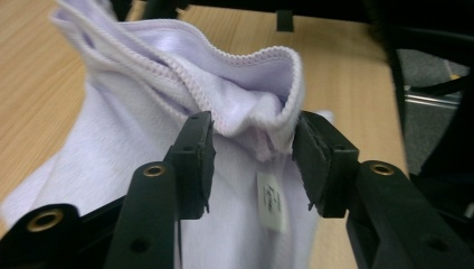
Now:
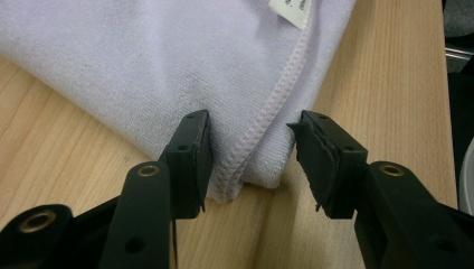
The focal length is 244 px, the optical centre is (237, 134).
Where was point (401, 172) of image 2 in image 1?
on the gripper
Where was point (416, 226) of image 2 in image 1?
on the gripper
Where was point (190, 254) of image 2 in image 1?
out of view
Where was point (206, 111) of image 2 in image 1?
moved
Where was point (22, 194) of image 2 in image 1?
out of view
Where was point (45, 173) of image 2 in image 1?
out of view
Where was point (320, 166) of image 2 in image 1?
on the gripper
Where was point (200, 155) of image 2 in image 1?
on the gripper
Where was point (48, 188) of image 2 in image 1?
out of view
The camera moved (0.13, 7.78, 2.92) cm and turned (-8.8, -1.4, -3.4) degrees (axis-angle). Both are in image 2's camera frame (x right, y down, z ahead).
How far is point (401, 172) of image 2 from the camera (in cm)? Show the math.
Match in image 1: it moves with the camera, so can't triangulate
Estimated depth ~ 6.9 cm
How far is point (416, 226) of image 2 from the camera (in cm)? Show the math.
Match in image 1: it moves with the camera, so can't triangulate
Estimated depth ~ 5.1 cm
